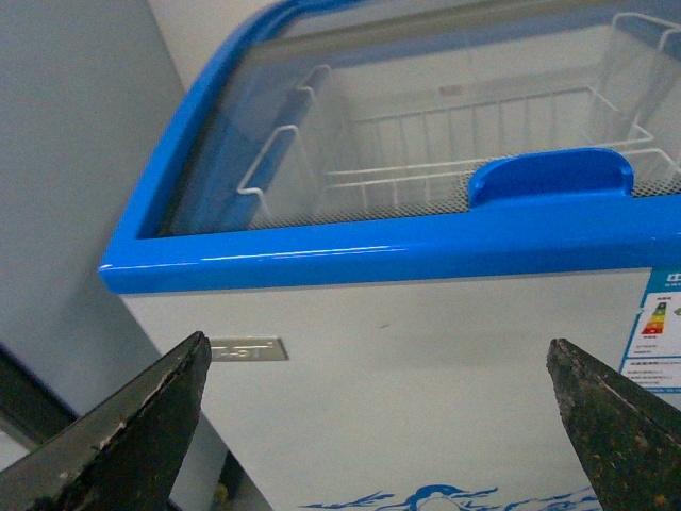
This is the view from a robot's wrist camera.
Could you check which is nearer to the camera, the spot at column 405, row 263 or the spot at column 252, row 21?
the spot at column 405, row 263
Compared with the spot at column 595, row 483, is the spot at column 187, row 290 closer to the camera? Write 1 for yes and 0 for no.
0
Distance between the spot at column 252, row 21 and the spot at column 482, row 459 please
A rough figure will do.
0.53 metres
